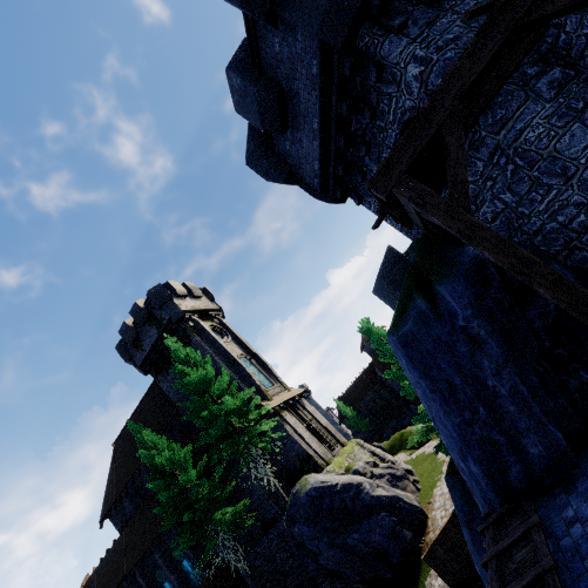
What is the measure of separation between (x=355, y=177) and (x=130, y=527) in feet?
112

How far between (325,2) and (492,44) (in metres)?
3.78

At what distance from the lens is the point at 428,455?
97.1 feet

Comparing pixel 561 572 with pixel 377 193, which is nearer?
pixel 561 572

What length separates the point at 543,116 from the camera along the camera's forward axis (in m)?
6.66

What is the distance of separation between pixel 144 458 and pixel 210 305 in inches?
622

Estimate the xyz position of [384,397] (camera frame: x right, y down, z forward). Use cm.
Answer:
(1564, 1829, 6497)

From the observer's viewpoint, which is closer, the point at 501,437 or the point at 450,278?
the point at 501,437

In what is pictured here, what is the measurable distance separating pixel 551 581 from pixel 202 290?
1388 inches

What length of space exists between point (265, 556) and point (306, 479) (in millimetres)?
7528

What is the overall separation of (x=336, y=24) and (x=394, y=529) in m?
22.0

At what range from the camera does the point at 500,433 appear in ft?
20.8

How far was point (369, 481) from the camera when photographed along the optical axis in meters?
21.1

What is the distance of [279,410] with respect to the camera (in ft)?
91.8

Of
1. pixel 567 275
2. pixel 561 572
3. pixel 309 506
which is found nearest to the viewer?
pixel 561 572

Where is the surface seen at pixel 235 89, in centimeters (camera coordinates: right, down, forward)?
(-166, -561, 1084)

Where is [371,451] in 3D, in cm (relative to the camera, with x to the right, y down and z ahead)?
(622, 1285, 2979)

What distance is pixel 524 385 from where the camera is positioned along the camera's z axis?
20.4ft

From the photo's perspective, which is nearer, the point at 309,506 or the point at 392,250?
the point at 392,250

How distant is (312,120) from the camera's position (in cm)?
1012

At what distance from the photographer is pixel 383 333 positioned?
19.3 metres

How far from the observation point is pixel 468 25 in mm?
7707

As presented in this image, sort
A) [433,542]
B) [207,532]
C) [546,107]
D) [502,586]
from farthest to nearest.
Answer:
1. [207,532]
2. [433,542]
3. [546,107]
4. [502,586]
